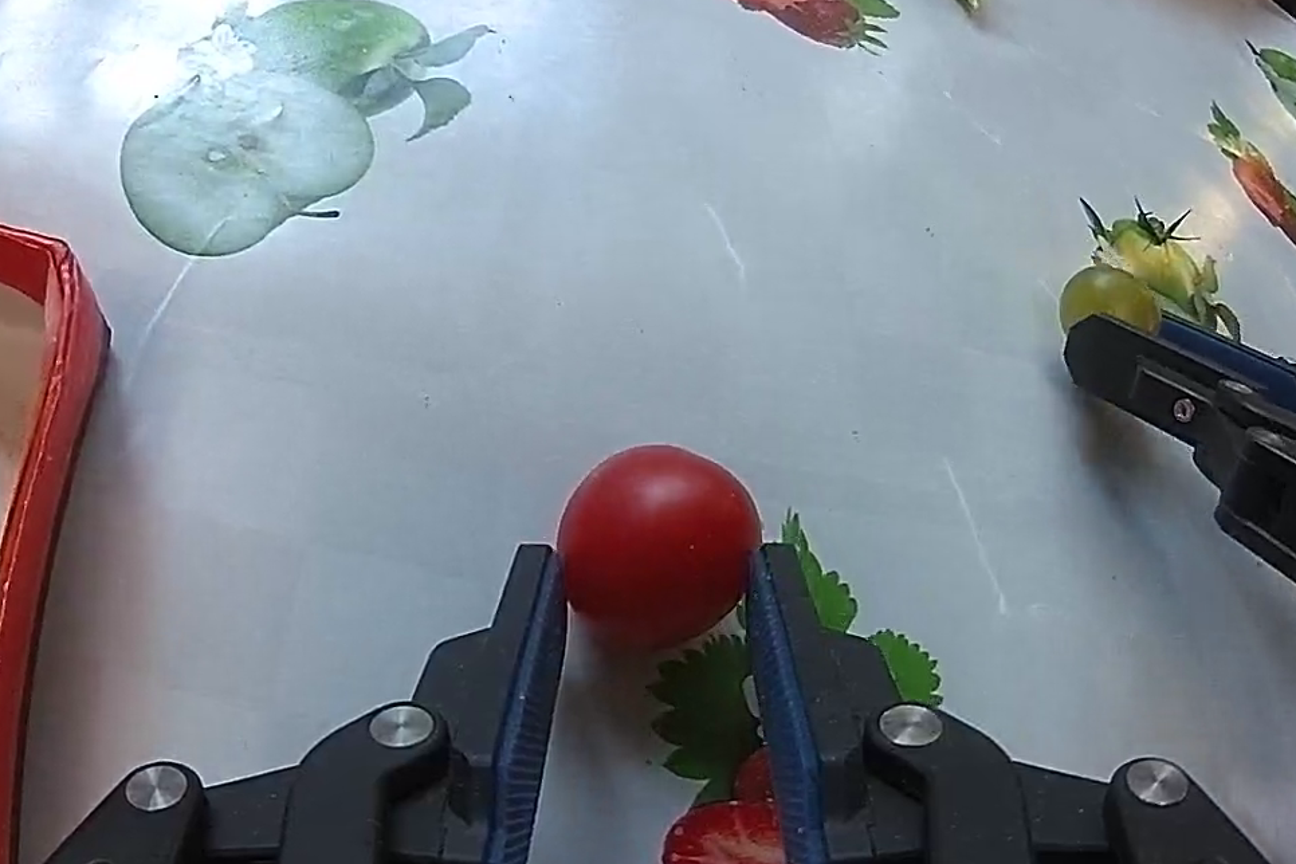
[request] Suppose a sound pulse were emitted from the camera. Which would it hit sooner, the green fruit at (1099, 290) or the tomato at (660, 526)?
[reply] The tomato
[request] Would the tomato at (660, 526) have to move rightward in the image to sit directly above or below the green fruit at (1099, 290)?
[reply] Yes
[request] With a horizontal ruler's zero at the left edge of the photo, which has the larger reading, the green fruit at (1099, 290) or the tomato at (660, 526)?
[reply] The green fruit
